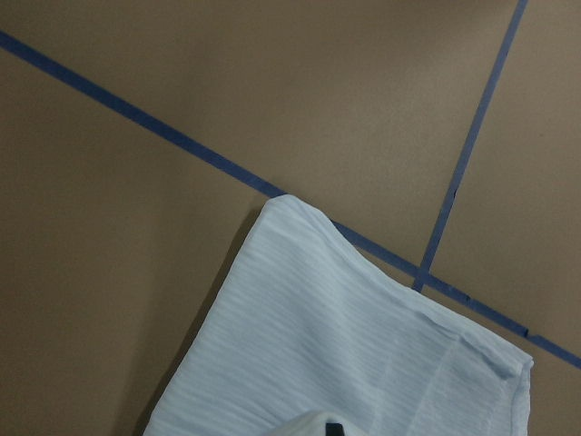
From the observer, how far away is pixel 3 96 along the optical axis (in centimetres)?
27.5

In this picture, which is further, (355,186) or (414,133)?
(414,133)

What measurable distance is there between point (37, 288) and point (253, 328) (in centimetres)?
14.6

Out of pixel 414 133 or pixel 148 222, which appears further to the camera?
pixel 414 133

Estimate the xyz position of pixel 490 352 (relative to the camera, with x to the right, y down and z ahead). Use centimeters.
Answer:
(17.6, 11.7, 37.3)

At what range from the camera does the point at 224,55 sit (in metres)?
0.326

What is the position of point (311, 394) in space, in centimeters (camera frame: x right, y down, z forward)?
(1.6, 13.2, 32.1)

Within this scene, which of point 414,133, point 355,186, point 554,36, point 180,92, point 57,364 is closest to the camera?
point 57,364

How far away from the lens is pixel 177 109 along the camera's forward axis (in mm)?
311

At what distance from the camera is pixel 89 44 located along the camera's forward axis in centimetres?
29.5

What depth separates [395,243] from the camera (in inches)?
14.06

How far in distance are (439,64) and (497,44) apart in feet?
0.247

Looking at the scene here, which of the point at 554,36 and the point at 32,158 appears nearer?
the point at 32,158

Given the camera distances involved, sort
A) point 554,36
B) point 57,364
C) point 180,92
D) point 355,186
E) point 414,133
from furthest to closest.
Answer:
point 554,36
point 414,133
point 355,186
point 180,92
point 57,364

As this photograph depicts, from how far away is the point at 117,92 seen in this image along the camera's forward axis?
0.979ft

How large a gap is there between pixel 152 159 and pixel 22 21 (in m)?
0.124

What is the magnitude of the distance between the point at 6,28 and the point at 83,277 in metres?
0.174

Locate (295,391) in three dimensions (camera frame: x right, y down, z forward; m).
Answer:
(0.003, 0.129, 0.318)

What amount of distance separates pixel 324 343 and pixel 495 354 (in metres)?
0.163

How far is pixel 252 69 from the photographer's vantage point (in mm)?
332

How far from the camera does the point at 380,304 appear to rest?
1.136ft

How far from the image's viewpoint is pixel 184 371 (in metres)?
0.294

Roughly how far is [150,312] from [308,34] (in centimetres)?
25.2
